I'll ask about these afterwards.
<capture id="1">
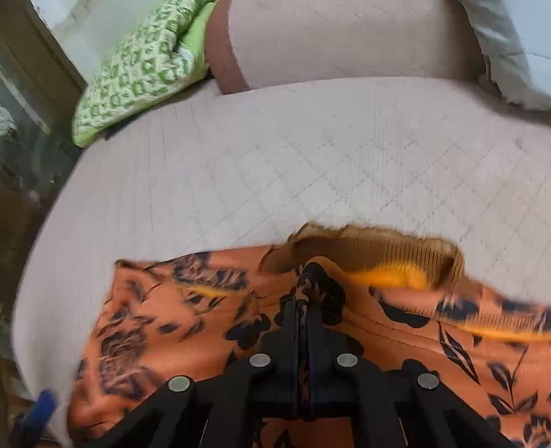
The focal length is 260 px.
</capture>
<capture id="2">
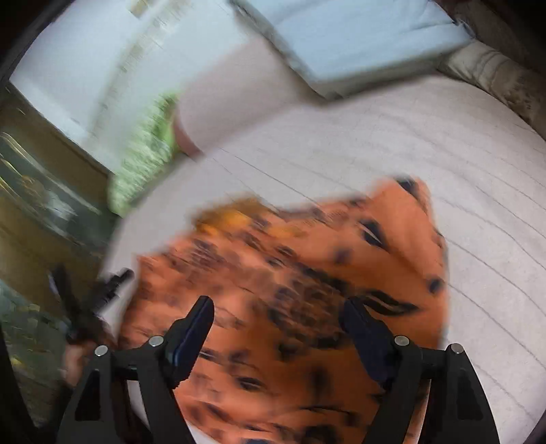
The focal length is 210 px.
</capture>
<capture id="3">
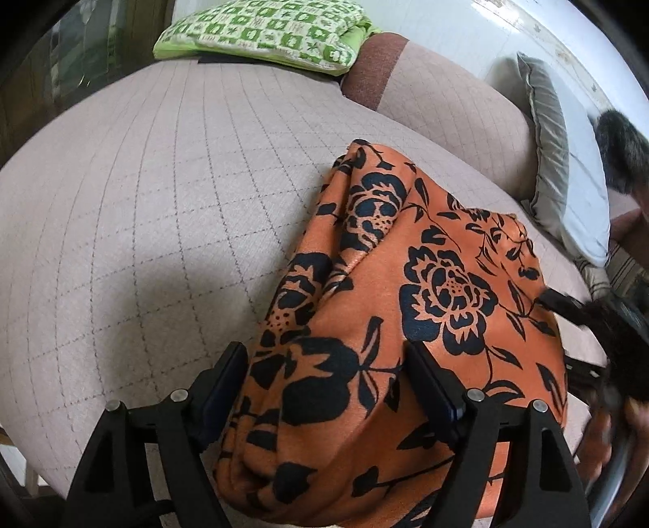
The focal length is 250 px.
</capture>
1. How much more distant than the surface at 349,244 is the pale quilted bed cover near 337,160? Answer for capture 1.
12.1 cm
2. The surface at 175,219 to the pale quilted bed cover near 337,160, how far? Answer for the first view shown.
20.4 cm
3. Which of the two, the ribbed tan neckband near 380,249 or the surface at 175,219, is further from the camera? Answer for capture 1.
the surface at 175,219
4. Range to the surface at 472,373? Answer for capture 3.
11.0 cm
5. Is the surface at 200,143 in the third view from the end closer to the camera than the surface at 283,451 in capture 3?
no
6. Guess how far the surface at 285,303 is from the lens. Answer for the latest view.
11.9 cm
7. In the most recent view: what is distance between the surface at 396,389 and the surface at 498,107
58.0 cm
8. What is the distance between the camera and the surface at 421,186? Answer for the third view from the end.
22.2 cm
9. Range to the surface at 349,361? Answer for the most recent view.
8.6 cm
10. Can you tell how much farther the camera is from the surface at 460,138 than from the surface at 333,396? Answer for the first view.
17.4 cm
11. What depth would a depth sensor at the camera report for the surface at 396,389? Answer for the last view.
9.5 cm
